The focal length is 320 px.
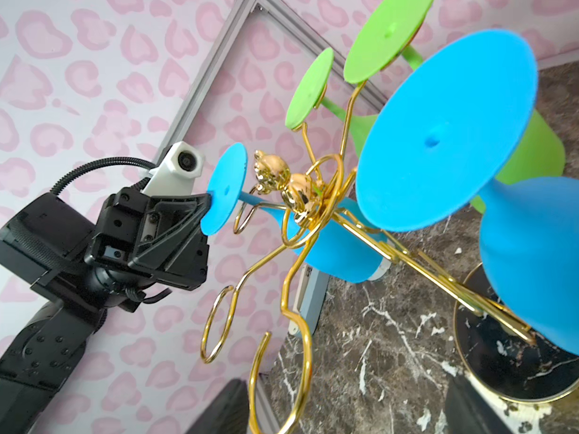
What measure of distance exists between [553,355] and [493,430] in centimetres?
29.8

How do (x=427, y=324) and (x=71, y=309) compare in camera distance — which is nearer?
(x=71, y=309)

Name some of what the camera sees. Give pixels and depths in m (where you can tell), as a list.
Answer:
- empty gold hook (277, 401): 0.683 m
- stem (424, 268)

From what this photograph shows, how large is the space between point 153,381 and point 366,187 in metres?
0.78

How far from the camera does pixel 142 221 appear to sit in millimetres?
327

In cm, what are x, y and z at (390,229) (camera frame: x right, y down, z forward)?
(3.6, 0.4, 10.6)

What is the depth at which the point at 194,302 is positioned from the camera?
29.88 inches

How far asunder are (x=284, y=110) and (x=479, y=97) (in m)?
0.70

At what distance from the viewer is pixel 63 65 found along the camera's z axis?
0.64m

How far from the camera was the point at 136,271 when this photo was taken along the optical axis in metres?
0.33

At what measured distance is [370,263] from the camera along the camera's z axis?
318mm

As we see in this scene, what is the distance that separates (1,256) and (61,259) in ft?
0.16

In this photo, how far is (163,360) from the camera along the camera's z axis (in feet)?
2.47

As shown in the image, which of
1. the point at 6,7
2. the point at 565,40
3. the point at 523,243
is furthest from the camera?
the point at 6,7

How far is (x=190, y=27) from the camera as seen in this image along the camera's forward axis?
2.239ft

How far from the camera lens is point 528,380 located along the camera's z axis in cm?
27.7

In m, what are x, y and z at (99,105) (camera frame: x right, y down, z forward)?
(-0.343, -0.195, 0.659)

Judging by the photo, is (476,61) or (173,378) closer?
(476,61)
